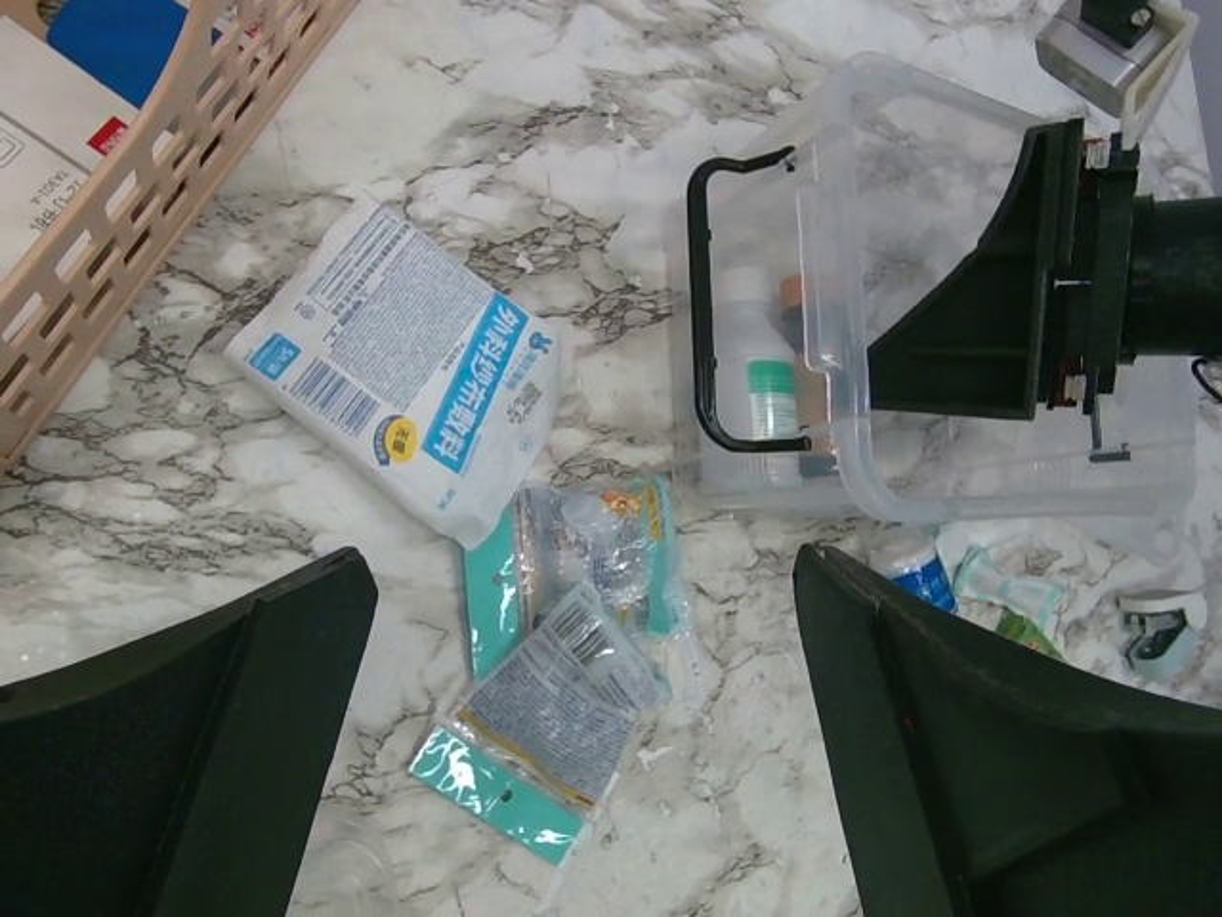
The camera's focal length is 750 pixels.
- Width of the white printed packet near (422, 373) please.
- Looks like 0.109 metres.
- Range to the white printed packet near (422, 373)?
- Approximately 0.282 metres.
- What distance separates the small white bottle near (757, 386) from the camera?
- Roughly 0.315 metres.
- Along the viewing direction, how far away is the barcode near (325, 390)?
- It's roughly 0.264 metres from the lens.
